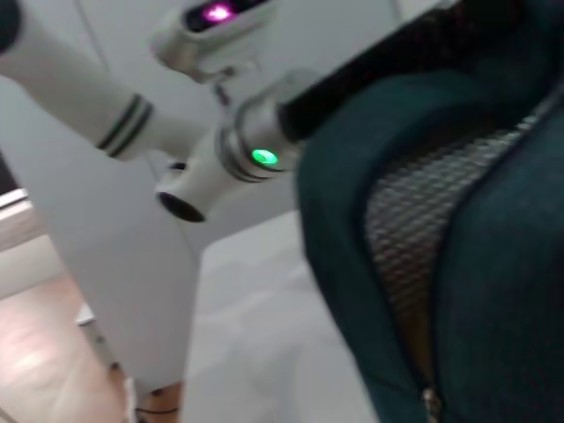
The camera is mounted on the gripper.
The spot at pixel (300, 398) — depth?
[A] 20 cm
[B] 68 cm
[C] 37 cm
Answer: C
Distance of the spot at pixel (122, 329) from the lens?
[A] 448 cm
[B] 268 cm
[C] 160 cm
[D] 751 cm
Answer: C
Let me check the distance from the spot at pixel (26, 296) to the spot at pixel (147, 85).
[A] 57 cm
[B] 228 cm
[C] 114 cm
Answer: B
How far away does the spot at pixel (147, 85) sit from the point where this was shot?
[A] 133 cm
[B] 41 cm
[C] 74 cm
[D] 240 cm
Answer: A
Report the depth value at the spot at pixel (122, 385).
[A] 190 cm
[B] 75 cm
[C] 120 cm
[D] 47 cm
Answer: A
The spot at pixel (98, 158) to the spot at pixel (122, 329), how far?
[A] 53 cm
[B] 99 cm
[C] 187 cm
Answer: A
Please report the distance between the lens and the spot at pixel (26, 296).
[A] 149 cm
[B] 312 cm
Answer: B
